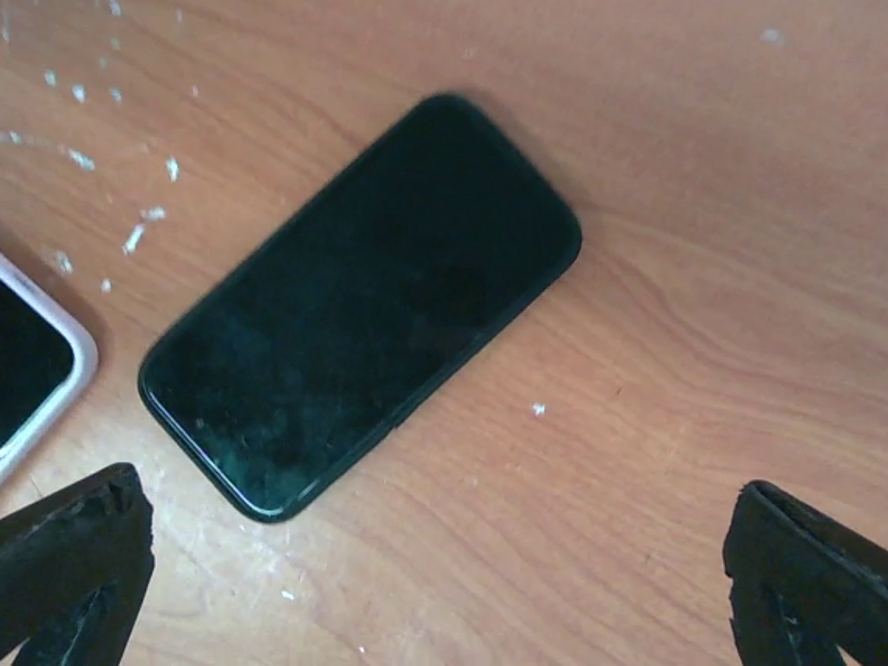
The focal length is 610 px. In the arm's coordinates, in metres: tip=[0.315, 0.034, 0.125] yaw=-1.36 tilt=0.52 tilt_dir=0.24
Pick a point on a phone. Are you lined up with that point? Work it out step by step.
Phone: pixel (437, 237)
Where the gripper would land: (448, 397)
Error right in the image ~ -0.003 m
Error up in the image ~ 0.055 m
Image right, in the arm's axes = (cos(yaw), sin(yaw)) = (cos(-1.36), sin(-1.36)) = (0.209, -0.978)
Image up, in the arm's axes = (-sin(yaw), cos(yaw)) = (0.978, 0.209)
Move = error right * image right + error up * image up = -0.003 * (0.209, -0.978) + 0.055 * (0.978, 0.209) = (0.053, 0.014) m
Goal = tip + move = (0.315, 0.034) + (0.053, 0.014) = (0.368, 0.048) m
Length of the move = sqrt(0.053**2 + 0.014**2) = 0.055 m
Lined up (within 0.02 m)? 0.055 >= 0.02, so no
